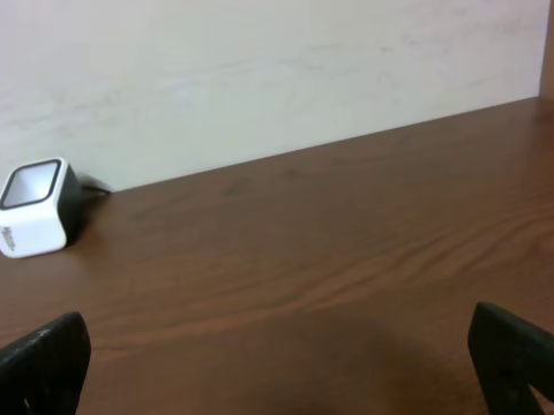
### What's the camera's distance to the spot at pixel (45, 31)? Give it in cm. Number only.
47.3

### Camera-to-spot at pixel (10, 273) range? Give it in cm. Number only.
44.4

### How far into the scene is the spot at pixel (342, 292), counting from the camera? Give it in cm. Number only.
32.7

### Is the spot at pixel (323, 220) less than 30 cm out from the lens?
no

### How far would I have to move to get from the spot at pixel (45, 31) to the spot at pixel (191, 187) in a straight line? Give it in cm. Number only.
27.3

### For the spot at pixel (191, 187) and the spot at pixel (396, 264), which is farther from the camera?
spot at pixel (191, 187)

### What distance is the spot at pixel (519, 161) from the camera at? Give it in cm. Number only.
45.4

